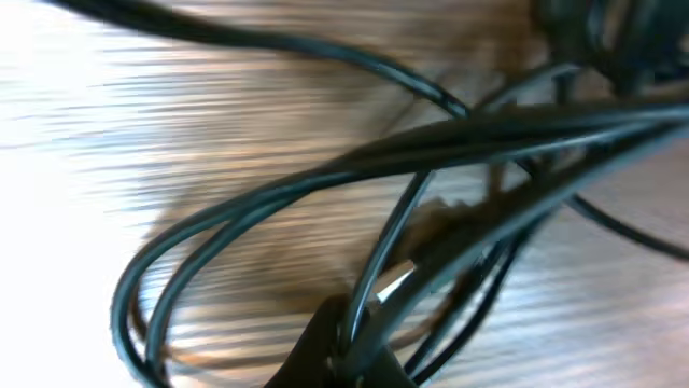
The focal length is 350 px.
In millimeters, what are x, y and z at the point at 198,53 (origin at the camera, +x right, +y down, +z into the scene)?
(-28, -27, 66)

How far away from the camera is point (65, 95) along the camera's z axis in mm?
64

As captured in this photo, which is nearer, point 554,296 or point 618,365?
point 554,296

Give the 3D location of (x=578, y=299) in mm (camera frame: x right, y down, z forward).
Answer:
(80, 36, 119)

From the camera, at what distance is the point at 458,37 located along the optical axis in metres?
0.075

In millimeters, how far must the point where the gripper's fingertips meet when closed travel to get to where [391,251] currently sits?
24

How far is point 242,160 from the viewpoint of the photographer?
7.6 centimetres

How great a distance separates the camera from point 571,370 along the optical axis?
5.30 inches

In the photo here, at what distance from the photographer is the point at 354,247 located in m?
0.089

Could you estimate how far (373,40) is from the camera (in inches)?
2.85

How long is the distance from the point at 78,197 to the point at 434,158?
0.247 ft

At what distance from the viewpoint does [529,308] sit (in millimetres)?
115

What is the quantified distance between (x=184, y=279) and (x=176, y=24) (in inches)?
2.09

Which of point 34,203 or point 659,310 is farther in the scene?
point 659,310

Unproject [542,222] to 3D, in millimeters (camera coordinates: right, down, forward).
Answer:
(57, 8, 101)

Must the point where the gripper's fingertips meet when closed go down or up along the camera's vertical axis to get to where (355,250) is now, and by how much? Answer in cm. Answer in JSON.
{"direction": "up", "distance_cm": 2.0}

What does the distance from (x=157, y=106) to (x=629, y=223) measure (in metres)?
0.137

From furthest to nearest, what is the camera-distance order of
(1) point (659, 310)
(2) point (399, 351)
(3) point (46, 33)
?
(1) point (659, 310) > (2) point (399, 351) > (3) point (46, 33)

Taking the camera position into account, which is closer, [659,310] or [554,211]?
[554,211]

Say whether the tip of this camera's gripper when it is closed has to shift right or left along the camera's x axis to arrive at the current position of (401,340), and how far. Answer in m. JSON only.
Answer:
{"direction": "right", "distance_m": 0.017}

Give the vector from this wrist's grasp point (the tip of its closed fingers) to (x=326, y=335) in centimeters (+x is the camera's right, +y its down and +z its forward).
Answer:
(-0.3, -0.5, -2.4)

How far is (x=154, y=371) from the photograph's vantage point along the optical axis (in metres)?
0.088

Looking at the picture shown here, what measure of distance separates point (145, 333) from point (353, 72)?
80mm

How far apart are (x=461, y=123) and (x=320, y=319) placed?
0.176ft

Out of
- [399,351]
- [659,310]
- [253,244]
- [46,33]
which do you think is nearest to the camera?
[46,33]

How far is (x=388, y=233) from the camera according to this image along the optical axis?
3.41 inches

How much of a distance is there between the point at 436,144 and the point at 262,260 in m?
0.049
